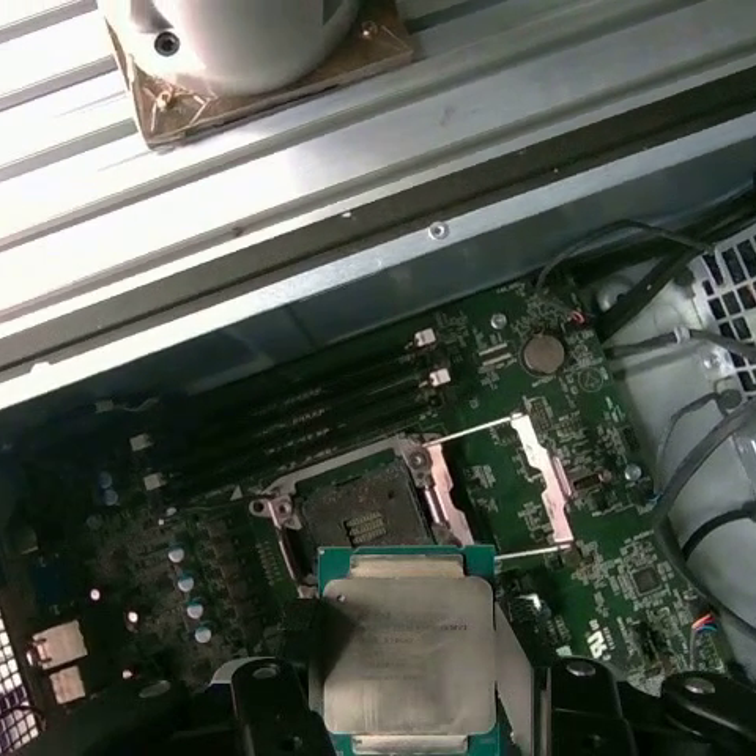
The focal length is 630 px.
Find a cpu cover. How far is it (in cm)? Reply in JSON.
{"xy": [547, 473], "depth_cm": 27.2}
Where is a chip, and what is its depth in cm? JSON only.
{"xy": [407, 654], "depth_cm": 15.4}
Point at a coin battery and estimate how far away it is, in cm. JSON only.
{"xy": [544, 353], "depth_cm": 31.1}
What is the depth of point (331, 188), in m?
0.349
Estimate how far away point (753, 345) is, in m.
0.297
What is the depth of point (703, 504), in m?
0.320
